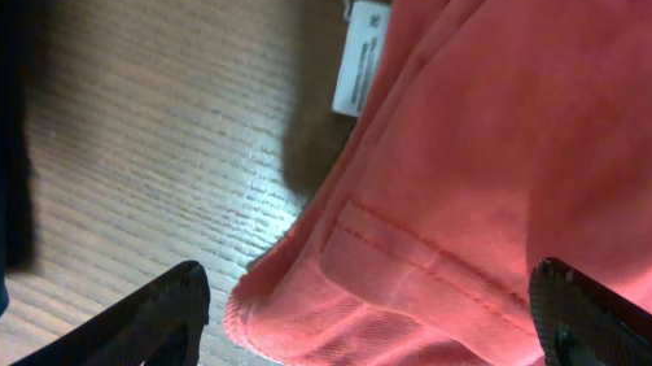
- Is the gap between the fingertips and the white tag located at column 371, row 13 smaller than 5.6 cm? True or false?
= false
